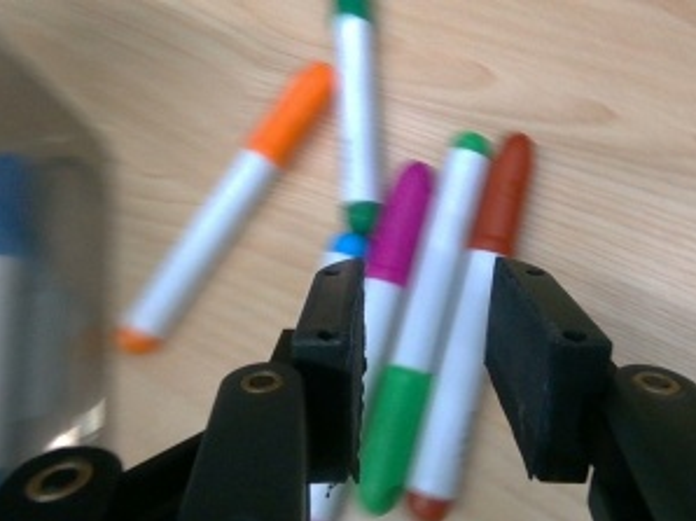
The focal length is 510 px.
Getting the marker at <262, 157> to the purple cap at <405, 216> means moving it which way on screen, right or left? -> Right
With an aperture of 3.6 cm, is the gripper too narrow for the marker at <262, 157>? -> No
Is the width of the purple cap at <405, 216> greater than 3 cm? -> No
